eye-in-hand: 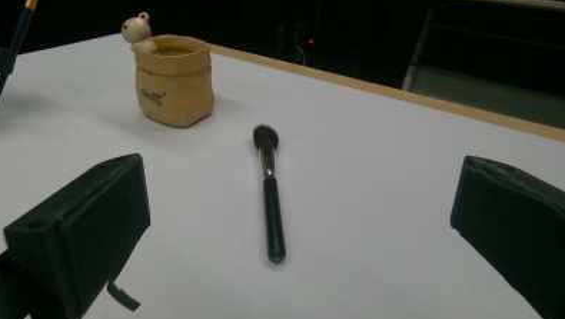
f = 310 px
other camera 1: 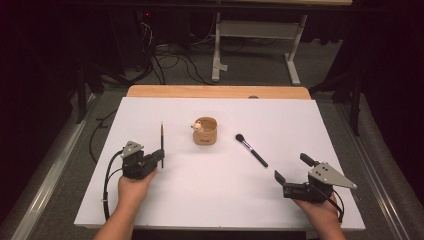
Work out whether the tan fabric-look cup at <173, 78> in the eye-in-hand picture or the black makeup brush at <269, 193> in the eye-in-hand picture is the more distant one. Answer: The tan fabric-look cup
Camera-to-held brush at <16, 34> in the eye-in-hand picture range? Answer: About 298 mm
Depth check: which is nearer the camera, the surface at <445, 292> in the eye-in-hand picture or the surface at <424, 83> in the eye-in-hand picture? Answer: The surface at <445, 292> in the eye-in-hand picture
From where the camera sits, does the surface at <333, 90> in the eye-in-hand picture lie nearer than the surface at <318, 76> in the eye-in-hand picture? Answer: Yes
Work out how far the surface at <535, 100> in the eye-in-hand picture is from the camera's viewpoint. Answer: About 1352 mm
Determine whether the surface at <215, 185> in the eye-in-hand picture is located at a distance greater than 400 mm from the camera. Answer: No
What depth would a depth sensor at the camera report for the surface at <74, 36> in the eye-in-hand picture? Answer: About 1019 mm
